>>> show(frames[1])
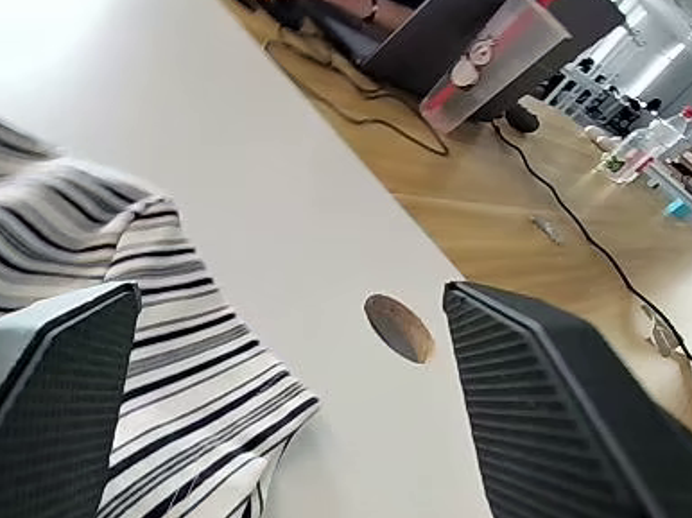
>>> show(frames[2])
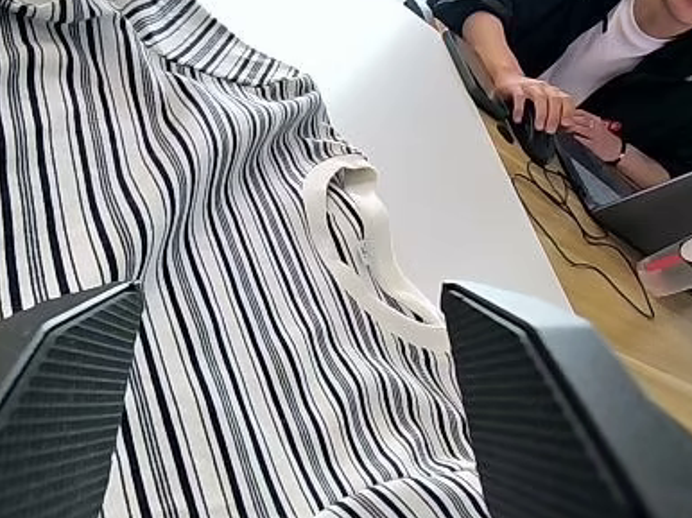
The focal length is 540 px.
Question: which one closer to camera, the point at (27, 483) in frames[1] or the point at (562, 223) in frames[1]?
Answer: point at (27, 483) in frames[1]

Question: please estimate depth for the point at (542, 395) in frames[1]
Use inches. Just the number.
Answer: 3

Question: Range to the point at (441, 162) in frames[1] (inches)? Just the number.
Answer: 24

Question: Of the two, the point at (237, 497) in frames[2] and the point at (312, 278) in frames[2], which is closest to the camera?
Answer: point at (237, 497) in frames[2]

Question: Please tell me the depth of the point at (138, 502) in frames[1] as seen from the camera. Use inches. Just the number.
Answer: 6

